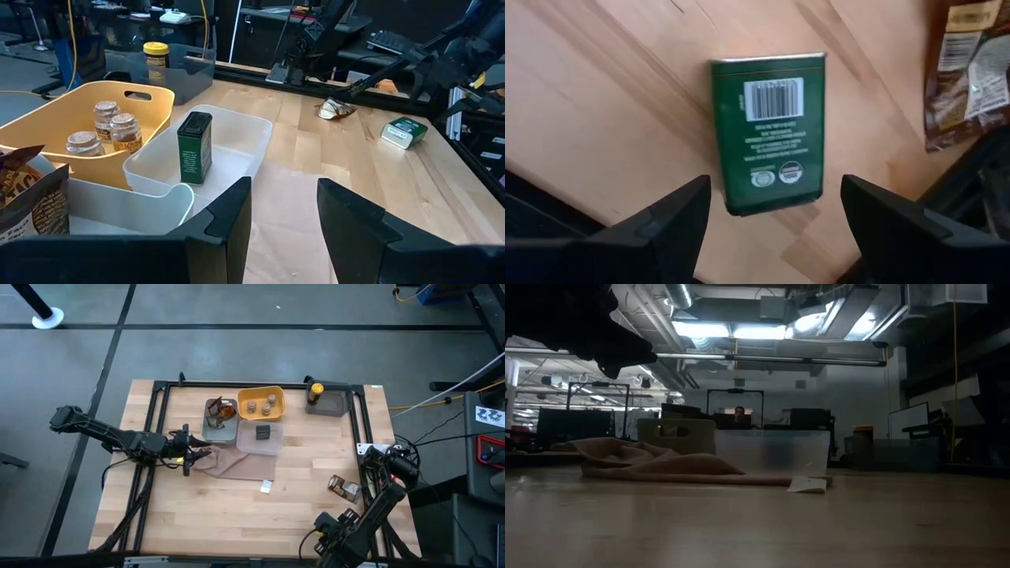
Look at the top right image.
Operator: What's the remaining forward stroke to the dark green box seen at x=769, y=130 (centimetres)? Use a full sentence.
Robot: For the fingertips to be even with the dark green box seen at x=769, y=130, the arm must advance 2.5 centimetres.
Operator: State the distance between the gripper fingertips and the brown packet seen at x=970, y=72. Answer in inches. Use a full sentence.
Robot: Measured at the fingertips, my distance to the brown packet seen at x=970, y=72 is 6.3 inches.
